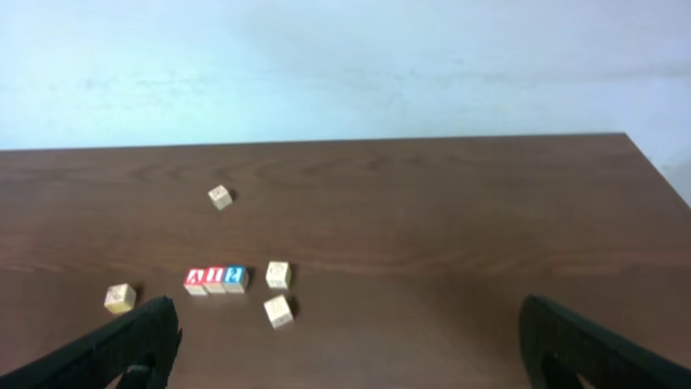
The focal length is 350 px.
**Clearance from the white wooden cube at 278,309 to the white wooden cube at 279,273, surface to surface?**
2.8 cm.

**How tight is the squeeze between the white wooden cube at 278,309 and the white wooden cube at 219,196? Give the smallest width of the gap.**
24.6 cm.

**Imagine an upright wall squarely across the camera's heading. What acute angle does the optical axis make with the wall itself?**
44 degrees.

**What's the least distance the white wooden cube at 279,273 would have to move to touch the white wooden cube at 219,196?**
19.1 cm.

